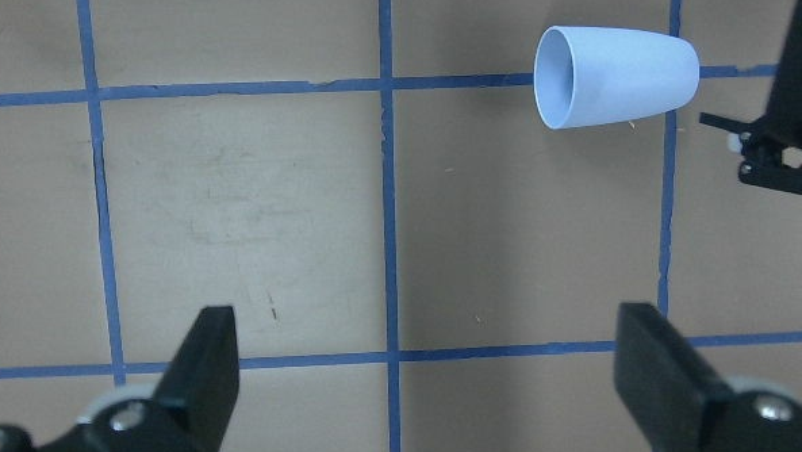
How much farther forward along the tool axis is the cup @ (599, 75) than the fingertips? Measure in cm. ~30.5 cm
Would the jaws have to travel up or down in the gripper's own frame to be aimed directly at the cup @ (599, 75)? up
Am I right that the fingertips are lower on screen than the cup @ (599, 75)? yes
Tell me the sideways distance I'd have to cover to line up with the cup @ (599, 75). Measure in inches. right 5.4 in
